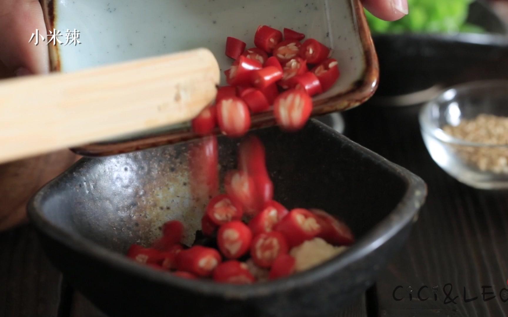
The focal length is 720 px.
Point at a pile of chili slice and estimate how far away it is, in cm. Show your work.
Pixel: (242, 229)
Endpoints: (130, 257), (325, 212)
Size in the image = sqrt((325 - 130)^2 + (257 - 212)^2) = 200 px
True size: about 5.8 cm
Depth = focal length * true size / size in the image = 720 * 5.8 / 200 = 20.9 cm
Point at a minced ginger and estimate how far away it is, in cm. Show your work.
Pixel: (314, 253)
Endpoints: (295, 259), (346, 247)
Size in the image = sqrt((346 - 295)^2 + (259 - 247)^2) = 52 px
True size: about 1.4 cm
Depth = focal length * true size / size in the image = 720 * 1.4 / 52 = 19.4 cm
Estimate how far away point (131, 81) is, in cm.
19.2
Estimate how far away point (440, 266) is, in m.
0.259
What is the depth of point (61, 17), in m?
0.233
